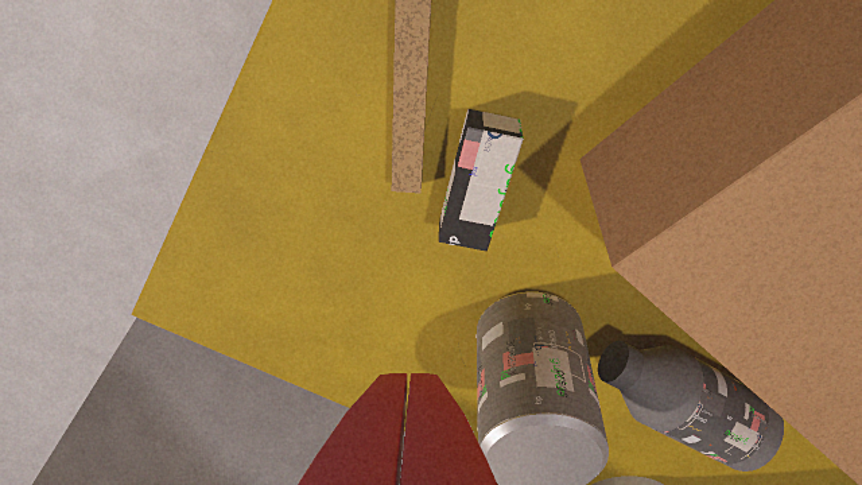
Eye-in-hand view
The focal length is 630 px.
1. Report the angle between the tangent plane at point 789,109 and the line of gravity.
0 degrees
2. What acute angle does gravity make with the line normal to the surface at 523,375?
90 degrees
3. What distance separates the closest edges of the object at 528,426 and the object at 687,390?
1.1 cm
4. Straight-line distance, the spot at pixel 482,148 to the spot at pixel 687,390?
21.1 cm
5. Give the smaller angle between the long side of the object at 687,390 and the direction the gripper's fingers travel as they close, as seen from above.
33 degrees
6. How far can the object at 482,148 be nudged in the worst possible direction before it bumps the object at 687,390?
12.0 cm
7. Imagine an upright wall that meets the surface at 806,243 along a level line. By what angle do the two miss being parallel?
90 degrees
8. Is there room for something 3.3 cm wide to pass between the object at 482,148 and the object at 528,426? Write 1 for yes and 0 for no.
1
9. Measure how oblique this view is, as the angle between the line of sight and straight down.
36 degrees
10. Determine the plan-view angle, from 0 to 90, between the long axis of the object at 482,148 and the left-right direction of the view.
78 degrees
